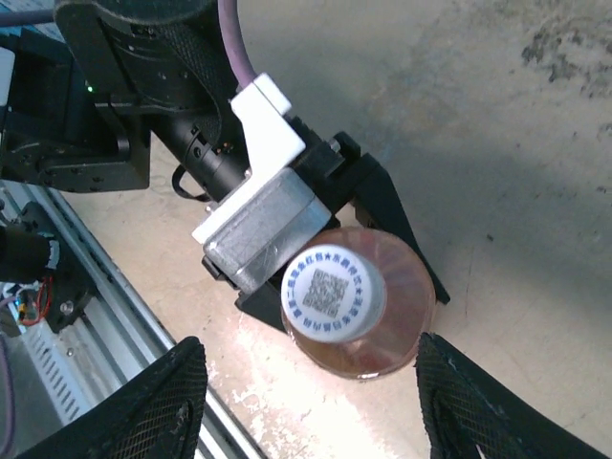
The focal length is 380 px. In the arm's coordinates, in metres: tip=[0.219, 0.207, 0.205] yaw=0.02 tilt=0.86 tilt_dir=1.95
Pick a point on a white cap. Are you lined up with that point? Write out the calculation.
White cap: at (332, 289)
Spot straight below the gripper: (331, 353)
Offset right in the image: about 0.001 m
Offset up in the image: about 0.018 m
Image right, in the arm's axes = (cos(yaw), sin(yaw)) = (cos(0.02), sin(0.02)) = (1.000, 0.020)
Image up, in the arm's axes = (-sin(yaw), cos(yaw)) = (-0.020, 1.000)
Move = offset right * image right + offset up * image up = 0.001 * (1.000, 0.020) + 0.018 * (-0.020, 1.000) = (0.001, 0.018) m
New position = tip + move = (0.219, 0.207) + (0.001, 0.018) = (0.220, 0.225) m
Length of the move = sqrt(0.001^2 + 0.018^2) = 0.018 m
Lined up (within 0.02 m)? 0.018 < 0.02, so yes
